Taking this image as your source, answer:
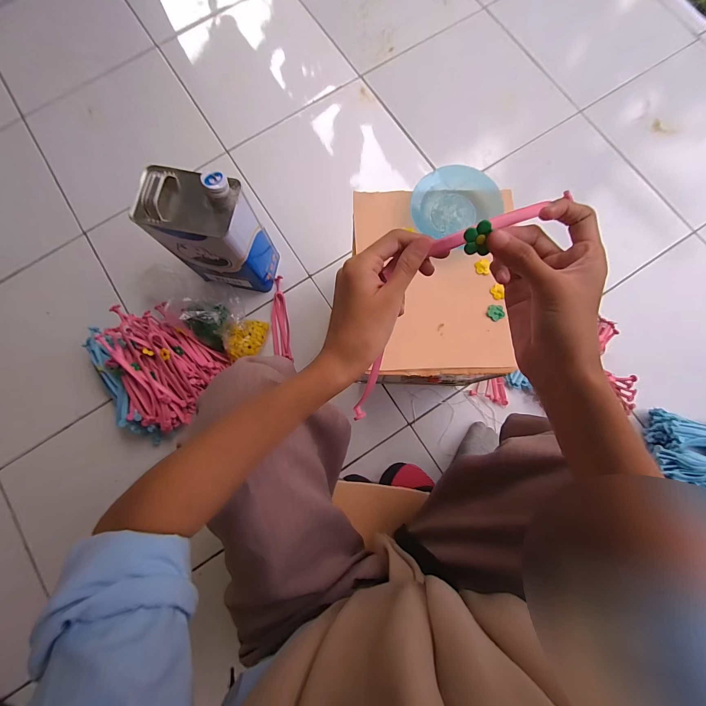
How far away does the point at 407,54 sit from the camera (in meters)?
0.801

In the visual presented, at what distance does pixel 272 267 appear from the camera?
69.8 cm

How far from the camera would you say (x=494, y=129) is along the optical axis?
75.6 centimetres

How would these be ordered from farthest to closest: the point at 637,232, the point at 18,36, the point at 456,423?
the point at 18,36
the point at 637,232
the point at 456,423

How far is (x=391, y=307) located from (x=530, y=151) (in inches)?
31.77

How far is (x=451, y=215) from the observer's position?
0.474 meters

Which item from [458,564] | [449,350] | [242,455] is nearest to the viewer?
[242,455]

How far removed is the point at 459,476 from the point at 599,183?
0.798 m

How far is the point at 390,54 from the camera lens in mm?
806

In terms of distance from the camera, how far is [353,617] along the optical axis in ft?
0.731

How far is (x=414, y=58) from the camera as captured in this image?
796 mm

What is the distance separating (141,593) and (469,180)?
0.565 metres

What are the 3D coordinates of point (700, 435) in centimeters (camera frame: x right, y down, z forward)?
(63.8, 15.2, 57.7)

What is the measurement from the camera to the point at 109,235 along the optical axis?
2.589 ft

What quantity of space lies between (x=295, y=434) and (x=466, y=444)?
44.2cm

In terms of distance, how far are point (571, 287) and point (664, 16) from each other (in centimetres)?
124.0

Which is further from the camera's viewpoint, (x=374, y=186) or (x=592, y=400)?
(x=374, y=186)

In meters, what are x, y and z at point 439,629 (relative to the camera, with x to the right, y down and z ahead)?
(0.053, 0.171, 0.195)

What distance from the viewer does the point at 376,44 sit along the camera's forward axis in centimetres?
81.1

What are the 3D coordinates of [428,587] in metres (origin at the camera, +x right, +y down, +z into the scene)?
(0.062, 0.193, 0.258)

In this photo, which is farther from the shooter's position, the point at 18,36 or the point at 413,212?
the point at 18,36

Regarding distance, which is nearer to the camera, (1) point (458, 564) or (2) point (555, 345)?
(2) point (555, 345)

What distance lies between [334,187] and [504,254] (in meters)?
0.692
